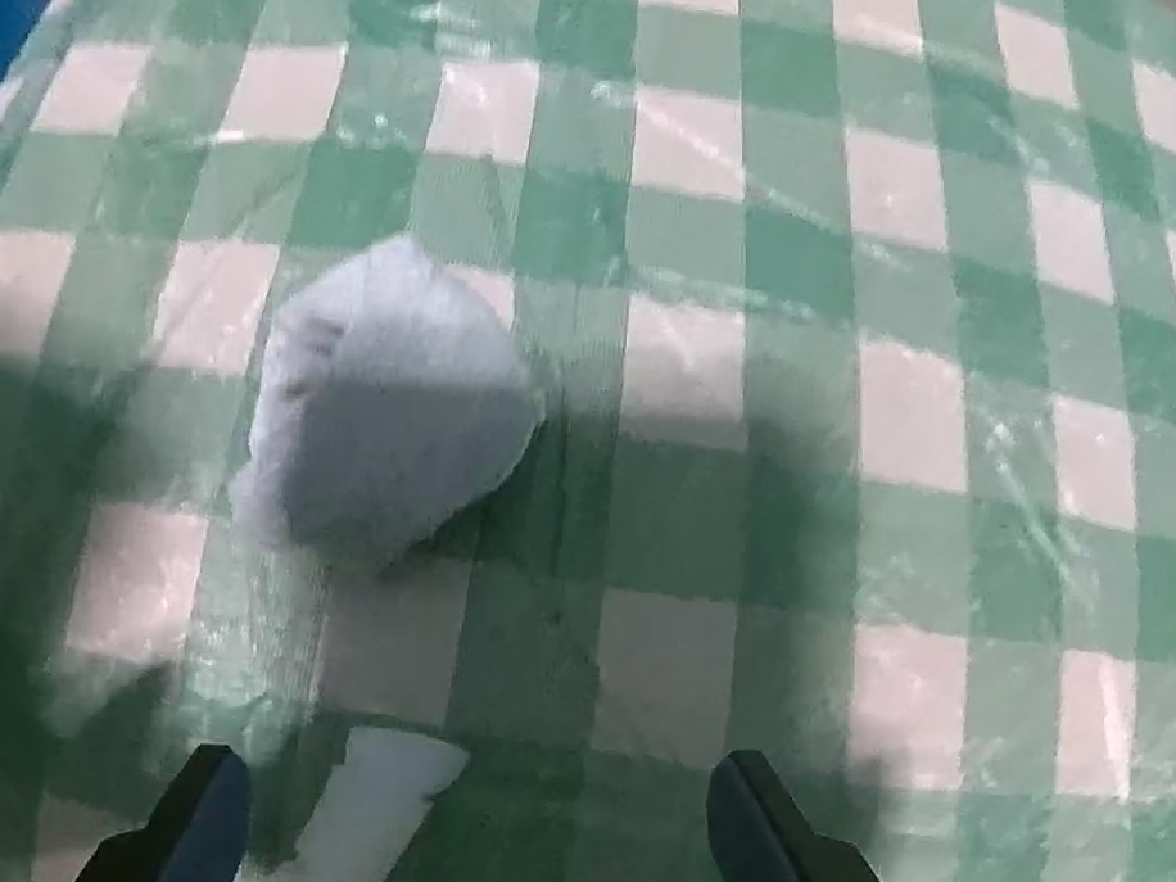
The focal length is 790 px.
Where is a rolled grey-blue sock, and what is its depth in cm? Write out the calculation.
Position in the image: (384, 412)
Edge pixels: (231, 512), (497, 314)
Span in the image = sqrt((497 - 231)^2 + (512 - 314)^2) = 332 px
Actual span ≈ 6.3 cm
Depth = focal length * actual span / span in the image = 790 * 6.3 / 332 = 15.0 cm
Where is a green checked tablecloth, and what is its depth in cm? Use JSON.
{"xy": [959, 270], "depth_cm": 17.0}
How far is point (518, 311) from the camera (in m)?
0.177
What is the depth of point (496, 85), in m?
0.184
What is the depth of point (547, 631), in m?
0.164
